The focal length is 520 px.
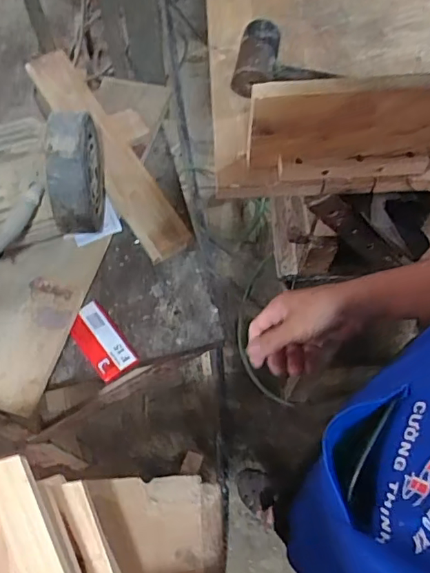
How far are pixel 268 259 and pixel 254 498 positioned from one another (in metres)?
0.681

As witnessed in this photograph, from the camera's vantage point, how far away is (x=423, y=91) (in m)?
0.532

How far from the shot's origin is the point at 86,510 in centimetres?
50.9

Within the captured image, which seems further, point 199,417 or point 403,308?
point 199,417

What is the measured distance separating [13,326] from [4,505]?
1.371 feet

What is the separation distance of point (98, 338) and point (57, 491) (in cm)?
32.5

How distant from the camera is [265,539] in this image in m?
1.369

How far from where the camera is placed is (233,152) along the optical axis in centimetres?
62.7

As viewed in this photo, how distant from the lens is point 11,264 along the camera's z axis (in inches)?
33.80

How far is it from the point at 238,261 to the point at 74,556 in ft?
4.220

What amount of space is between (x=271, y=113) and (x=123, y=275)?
1.496ft

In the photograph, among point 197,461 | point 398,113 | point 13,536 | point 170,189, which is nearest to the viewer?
point 13,536

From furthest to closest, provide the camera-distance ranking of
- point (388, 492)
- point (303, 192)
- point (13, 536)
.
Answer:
1. point (303, 192)
2. point (13, 536)
3. point (388, 492)

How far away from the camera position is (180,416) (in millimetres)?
1517

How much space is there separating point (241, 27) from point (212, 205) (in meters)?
1.065

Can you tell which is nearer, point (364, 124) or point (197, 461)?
point (364, 124)

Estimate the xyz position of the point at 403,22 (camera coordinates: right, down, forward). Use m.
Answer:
(0.249, -0.349, 0.725)

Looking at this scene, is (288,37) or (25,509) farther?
(288,37)

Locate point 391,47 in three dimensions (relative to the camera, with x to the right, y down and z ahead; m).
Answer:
(0.225, -0.304, 0.698)

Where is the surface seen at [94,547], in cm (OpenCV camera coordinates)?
(-11.8, 25.7, 49.6)

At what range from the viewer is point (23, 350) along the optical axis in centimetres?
78.7

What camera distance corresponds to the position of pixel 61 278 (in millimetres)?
850

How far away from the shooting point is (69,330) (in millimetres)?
803
